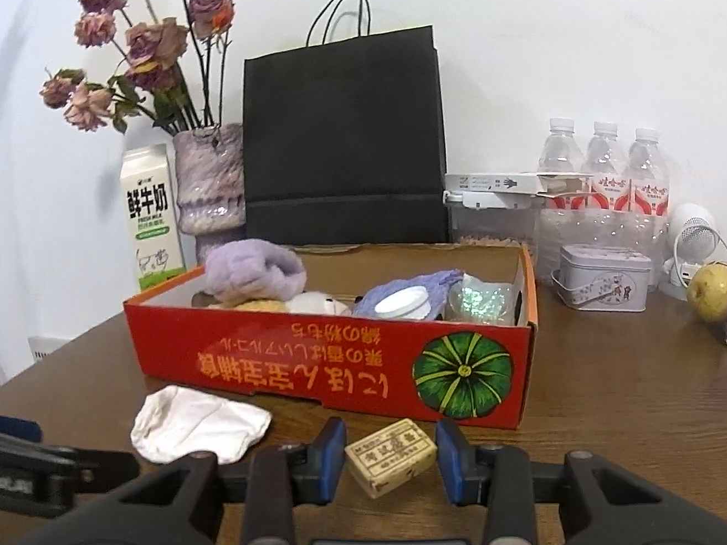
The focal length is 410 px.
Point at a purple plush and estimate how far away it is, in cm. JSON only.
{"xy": [254, 272], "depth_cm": 29.3}
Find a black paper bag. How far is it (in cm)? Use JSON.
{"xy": [343, 142], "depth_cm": 44.1}
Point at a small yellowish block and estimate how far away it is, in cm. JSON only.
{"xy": [391, 457], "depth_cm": 13.5}
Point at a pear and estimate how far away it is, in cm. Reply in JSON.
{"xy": [714, 286], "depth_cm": 34.7}
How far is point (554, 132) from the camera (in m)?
0.462
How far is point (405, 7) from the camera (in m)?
0.450
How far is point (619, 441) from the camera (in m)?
0.221
